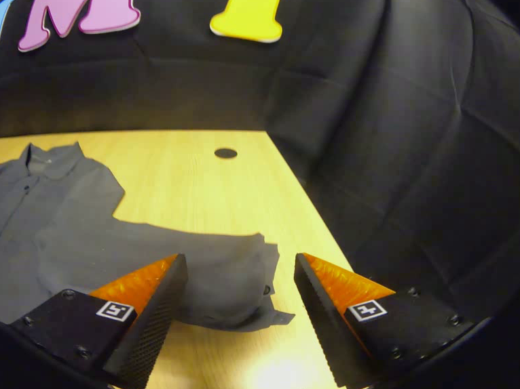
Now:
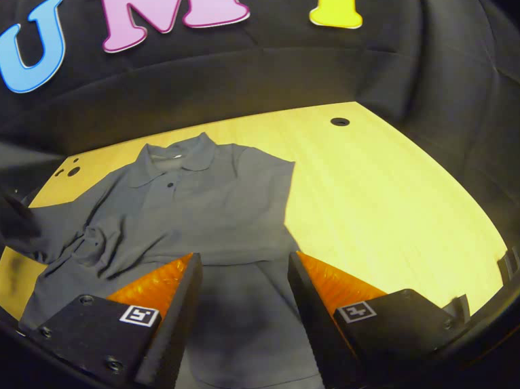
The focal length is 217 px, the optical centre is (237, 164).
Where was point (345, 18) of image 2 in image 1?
[257, 28]
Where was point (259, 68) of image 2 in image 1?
[145, 80]
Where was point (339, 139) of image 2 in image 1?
[206, 173]
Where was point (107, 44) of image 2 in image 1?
[21, 43]
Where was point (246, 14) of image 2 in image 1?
[135, 20]
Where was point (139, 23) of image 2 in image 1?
[47, 25]
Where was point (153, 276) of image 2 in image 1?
on the gripper
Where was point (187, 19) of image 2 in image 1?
[82, 24]
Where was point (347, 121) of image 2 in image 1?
[235, 154]
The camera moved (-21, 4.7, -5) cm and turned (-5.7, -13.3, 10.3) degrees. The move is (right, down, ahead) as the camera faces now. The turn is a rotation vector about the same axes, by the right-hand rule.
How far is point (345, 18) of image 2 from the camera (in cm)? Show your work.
Same point in image 1: (257, 28)
Lens distortion: too large to triangulate
Depth by eye ≈ 39.1 cm
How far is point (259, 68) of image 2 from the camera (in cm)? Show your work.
Same point in image 1: (145, 80)
Lens distortion: too large to triangulate
Depth by eye ≈ 51.3 cm
